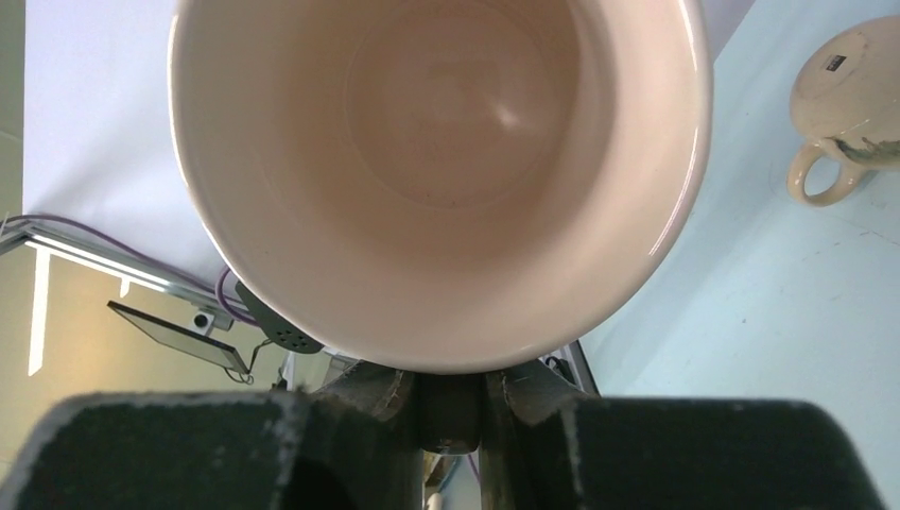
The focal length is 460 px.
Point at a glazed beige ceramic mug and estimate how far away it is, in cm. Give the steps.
Position in the image: (845, 96)
Endpoints: (843, 32), (843, 198)
Size in pixels = 198 - 32 = 166 px
Actual size ≈ 12.2 cm
Depth = focal length * actual size / size in pixels = 460 * 12.2 / 166 = 33.8 cm
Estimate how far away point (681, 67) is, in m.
0.083
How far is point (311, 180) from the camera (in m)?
0.115
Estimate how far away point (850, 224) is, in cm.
35.9
